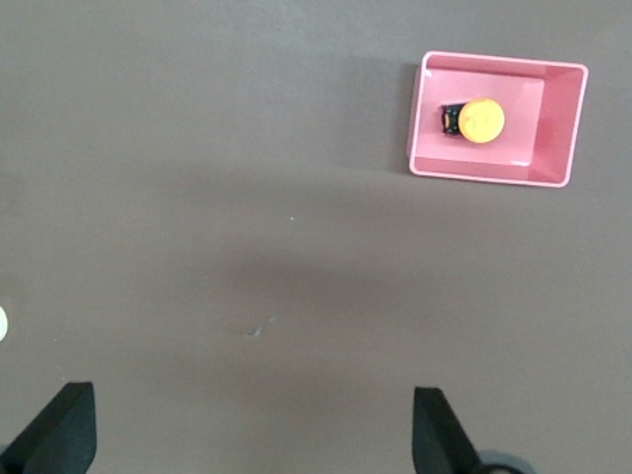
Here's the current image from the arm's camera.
Question: Relative to my gripper, is the yellow button on the left or the right?
Answer: right

Question: How much approach distance remains between the fingertips and the yellow button? Report lengths in centimeters.
Answer: 31.4 centimetres

Question: The yellow button: how far above or below the gripper axis, as the wrist camera sees it? Report lengths in centimeters.
Answer: up: 9.9 centimetres

